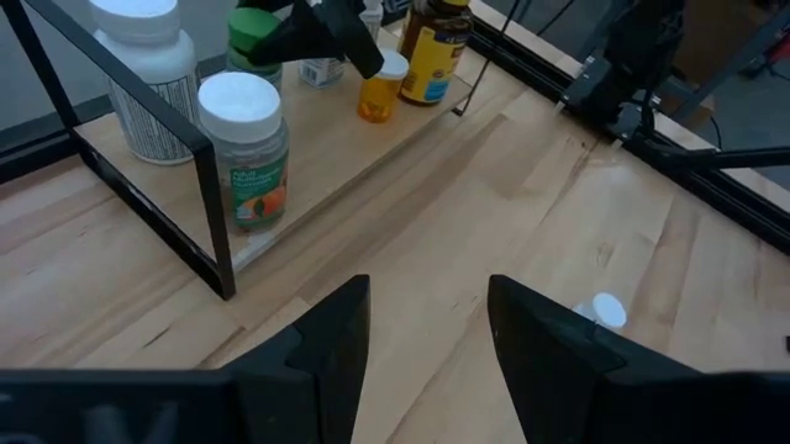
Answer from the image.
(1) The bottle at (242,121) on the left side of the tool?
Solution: Yes.
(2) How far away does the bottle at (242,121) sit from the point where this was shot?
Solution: 243 millimetres.
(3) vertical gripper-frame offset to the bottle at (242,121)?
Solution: Up: 32 millimetres.
